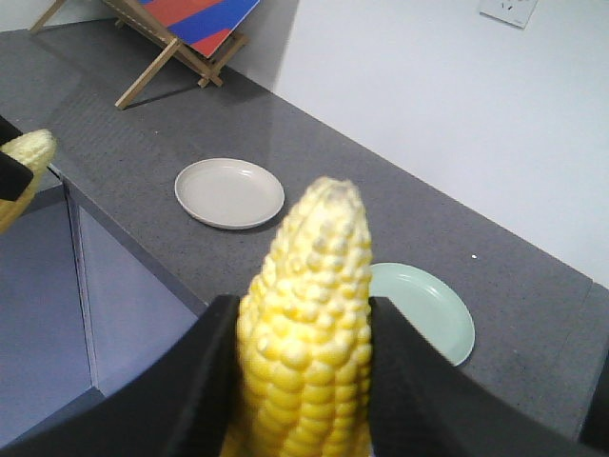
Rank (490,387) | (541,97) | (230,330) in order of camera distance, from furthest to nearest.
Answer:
(541,97) > (490,387) > (230,330)

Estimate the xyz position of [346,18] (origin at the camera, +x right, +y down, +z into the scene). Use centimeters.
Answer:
(9.3, -43.1, 104.4)

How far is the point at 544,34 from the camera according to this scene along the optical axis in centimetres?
81.6

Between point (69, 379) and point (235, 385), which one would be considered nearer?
point (235, 385)

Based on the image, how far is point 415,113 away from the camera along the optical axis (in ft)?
3.349

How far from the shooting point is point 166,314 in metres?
0.805

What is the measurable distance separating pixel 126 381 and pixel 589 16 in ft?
3.826

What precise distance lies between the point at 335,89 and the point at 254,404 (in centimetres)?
108.7

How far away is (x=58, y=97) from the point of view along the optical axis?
102.7 centimetres

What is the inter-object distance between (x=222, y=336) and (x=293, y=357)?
0.015 meters

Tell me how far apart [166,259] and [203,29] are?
1.758 ft

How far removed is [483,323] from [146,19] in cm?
85.8

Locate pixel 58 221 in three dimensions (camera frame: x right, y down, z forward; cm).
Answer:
(-46.1, 1.2, 89.6)

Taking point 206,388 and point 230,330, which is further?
point 230,330

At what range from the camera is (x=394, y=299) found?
2.468ft

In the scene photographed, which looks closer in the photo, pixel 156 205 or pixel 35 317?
pixel 156 205

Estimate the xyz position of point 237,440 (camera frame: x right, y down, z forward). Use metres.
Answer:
(-0.015, 0.051, 0.108)

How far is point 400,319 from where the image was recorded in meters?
0.104

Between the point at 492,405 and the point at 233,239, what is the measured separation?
29.25 inches

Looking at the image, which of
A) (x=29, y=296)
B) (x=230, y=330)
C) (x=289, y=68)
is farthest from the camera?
(x=289, y=68)

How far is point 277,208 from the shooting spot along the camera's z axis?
0.850 metres

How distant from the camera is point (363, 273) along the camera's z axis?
0.107 m

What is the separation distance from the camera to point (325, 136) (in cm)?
113.4
